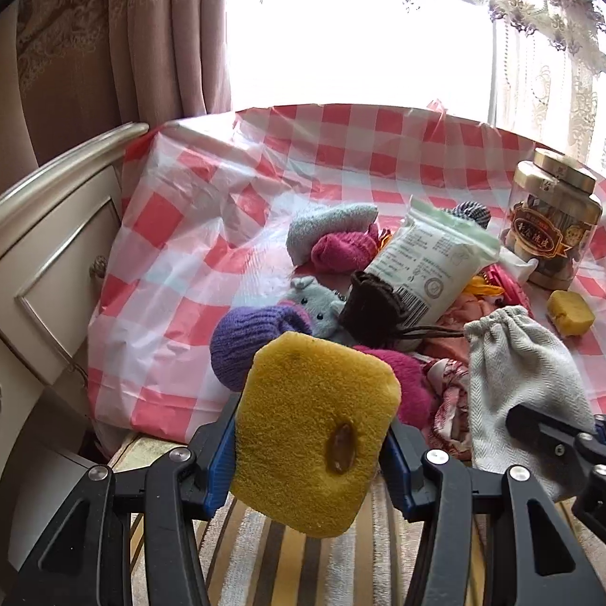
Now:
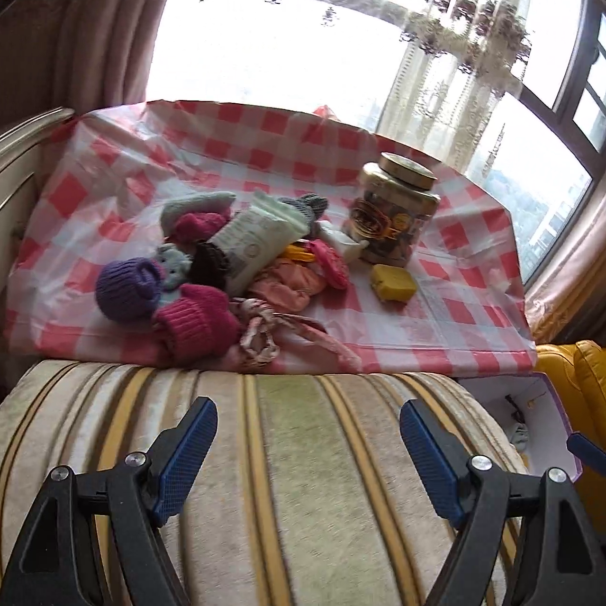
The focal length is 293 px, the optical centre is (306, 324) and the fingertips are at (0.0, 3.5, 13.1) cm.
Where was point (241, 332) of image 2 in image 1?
[434, 410]
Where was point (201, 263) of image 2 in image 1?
[370, 309]
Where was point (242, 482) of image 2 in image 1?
out of view
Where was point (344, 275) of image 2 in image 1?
[529, 309]
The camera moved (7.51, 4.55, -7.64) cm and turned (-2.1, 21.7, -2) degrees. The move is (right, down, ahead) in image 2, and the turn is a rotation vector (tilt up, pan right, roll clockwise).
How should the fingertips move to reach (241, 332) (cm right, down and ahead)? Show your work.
Match in image 1: (434, 410)
Lens distortion: too large to triangulate
Depth: about 28.0 cm
Right of the camera: about -6.4 cm
Down from the camera: about 0.8 cm
Offset = (right, down, depth) - fingertips = (-6.4, 0.8, 28.0) - (0.0, 3.5, 13.1) = (-6.4, -2.7, 14.9) cm
Between the fingers? no
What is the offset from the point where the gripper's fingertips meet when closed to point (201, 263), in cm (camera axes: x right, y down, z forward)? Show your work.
Match in image 1: (370, 309)
Lens distortion: too large to triangulate
Depth: about 28.6 cm
Right of the camera: about -11.0 cm
Down from the camera: about -6.3 cm
Offset = (right, down, depth) - fingertips = (-11.0, -6.3, 28.6) - (0.0, 3.5, 13.1) = (-11.0, -9.8, 15.5) cm
Between the fingers? no
